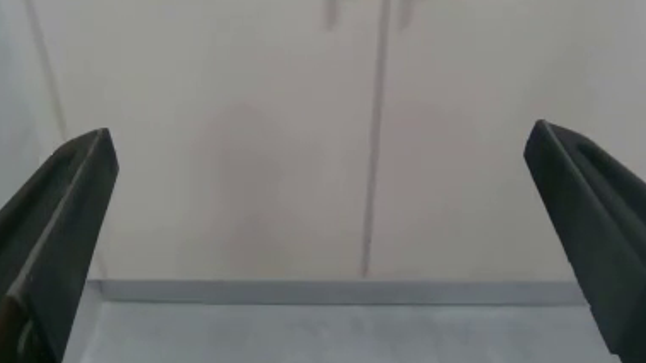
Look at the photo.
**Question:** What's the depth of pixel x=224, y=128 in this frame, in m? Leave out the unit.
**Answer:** 0.667

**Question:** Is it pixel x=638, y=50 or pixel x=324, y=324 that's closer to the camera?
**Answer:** pixel x=638, y=50

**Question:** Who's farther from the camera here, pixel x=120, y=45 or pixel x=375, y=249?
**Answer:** pixel x=375, y=249

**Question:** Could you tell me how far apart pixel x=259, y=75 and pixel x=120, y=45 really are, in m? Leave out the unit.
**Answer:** 0.159

